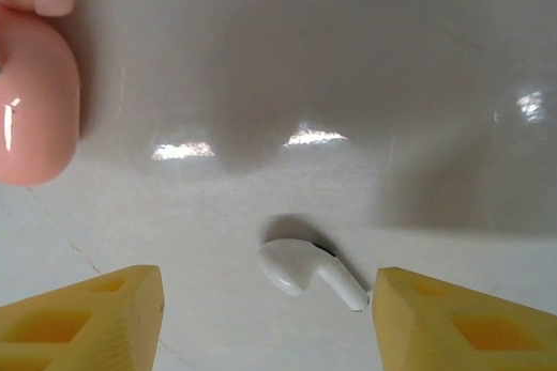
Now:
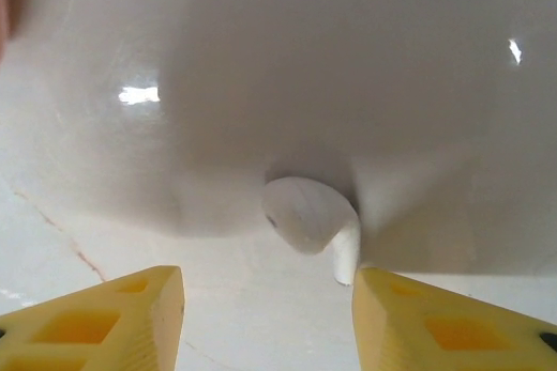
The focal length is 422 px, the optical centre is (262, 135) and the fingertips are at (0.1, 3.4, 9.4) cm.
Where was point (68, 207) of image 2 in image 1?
[110, 257]
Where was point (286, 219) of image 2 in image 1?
[276, 265]
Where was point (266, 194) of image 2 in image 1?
[261, 249]
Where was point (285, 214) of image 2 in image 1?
[276, 261]
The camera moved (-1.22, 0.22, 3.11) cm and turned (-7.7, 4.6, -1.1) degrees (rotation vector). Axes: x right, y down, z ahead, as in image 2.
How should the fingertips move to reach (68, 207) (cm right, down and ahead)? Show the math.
Match in image 1: (110, 257)
Lens distortion: small
With the camera's turn undone = (110, 257) rotated by (7.7, -4.6, 1.1) degrees = (74, 197)
Shift in y = 197 - 207 = -10 px
Pixels from centre = 197 - 135 = 62 px
Depth = (focal length * move down - pixels from centre * move ahead) / shift = (422 * 0.22 - 62 * 3.11) / (-10) = (92.84 - 192.82) / (-10) = -99.98 / (-10) = 10.0 cm
Right of the camera = (x - centre x) * depth / focal length = (68 - 262) * 10.0 / 422 = -4.6 cm
Down from the camera = (y - centre y) * depth / focal length = (207 - 135) * 10.0 / 422 = 1.7 cm
Offset = (right, down, depth) - fingertips = (-4.6, 1.7, 10.0) - (0.1, 3.4, 9.4) = (-4.7, -1.7, 0.6) cm
Between the fingers? maybe
